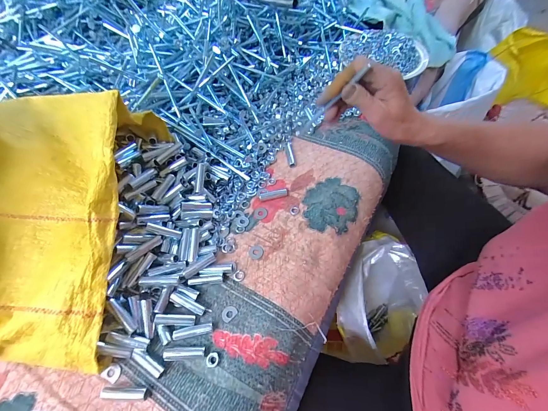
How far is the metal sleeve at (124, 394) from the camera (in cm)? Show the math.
Edge pixels: (100, 393), (148, 393)
True size ≈ 4.8 cm
Apparent size = 148 - 100 = 48 px
Focal length ≈ 250 px
Distance = focal length * true size / apparent size = 250 * 4.8 / 48 = 25.0 cm
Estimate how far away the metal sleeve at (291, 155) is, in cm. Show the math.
Edge pixels: (287, 141), (293, 167)
True size ≈ 4.5 cm
Apparent size = sqrt((293 - 287)^2 + (167 - 141)^2) = 27 px
Distance = focal length * true size / apparent size = 250 * 4.5 / 27 = 41.7 cm
